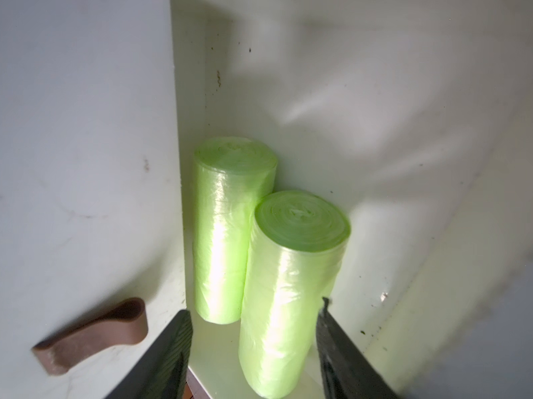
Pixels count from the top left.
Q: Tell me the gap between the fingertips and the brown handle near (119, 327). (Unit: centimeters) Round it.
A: Close to 6 centimetres.
